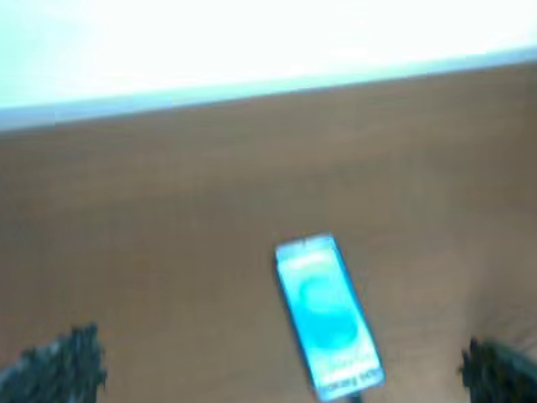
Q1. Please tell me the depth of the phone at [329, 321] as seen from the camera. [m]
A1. Maybe 0.44 m.

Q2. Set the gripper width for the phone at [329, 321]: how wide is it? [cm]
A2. Maybe 8 cm.

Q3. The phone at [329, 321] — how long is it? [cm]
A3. It's 18 cm long.

